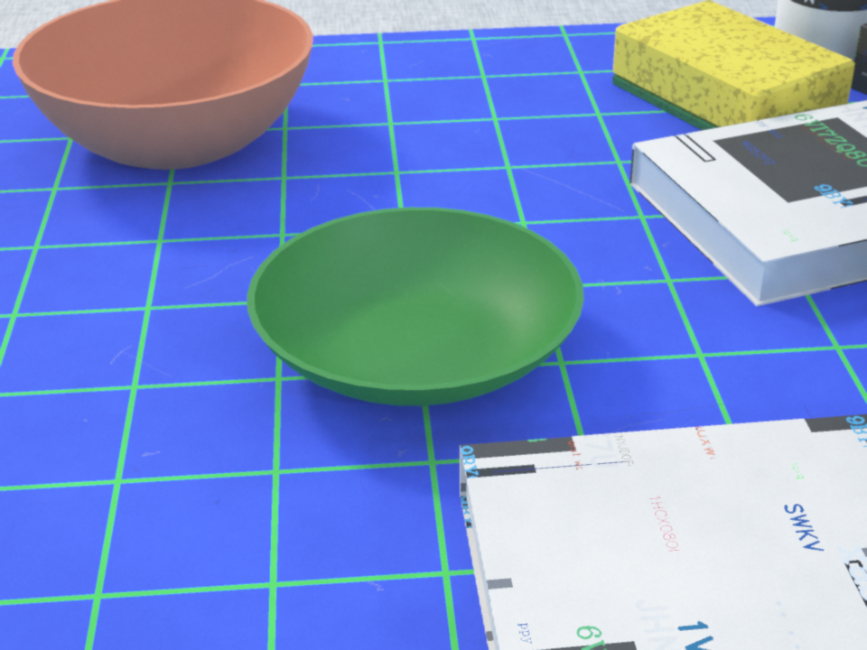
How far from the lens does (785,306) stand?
570 millimetres

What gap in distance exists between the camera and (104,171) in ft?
2.231

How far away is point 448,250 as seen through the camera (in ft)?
1.907

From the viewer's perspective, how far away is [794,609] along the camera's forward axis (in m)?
0.394

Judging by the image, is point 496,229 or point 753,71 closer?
point 496,229

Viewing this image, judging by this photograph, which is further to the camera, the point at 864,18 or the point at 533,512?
the point at 864,18

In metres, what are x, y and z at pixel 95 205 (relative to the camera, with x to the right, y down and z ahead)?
(-0.165, -0.058, 0.650)

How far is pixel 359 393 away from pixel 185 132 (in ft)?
0.686

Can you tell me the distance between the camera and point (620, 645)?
383 millimetres

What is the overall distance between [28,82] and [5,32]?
2259 mm

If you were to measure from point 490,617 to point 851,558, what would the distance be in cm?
11.3

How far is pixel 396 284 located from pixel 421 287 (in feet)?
0.036

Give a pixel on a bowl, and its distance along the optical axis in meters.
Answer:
(165,71), 0.741 meters

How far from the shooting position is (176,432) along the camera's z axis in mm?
504

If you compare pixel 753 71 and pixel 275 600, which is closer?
pixel 275 600

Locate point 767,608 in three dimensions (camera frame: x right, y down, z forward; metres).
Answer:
(0.099, 0.084, 0.395)

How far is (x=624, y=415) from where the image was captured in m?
0.509

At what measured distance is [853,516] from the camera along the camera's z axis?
0.427m
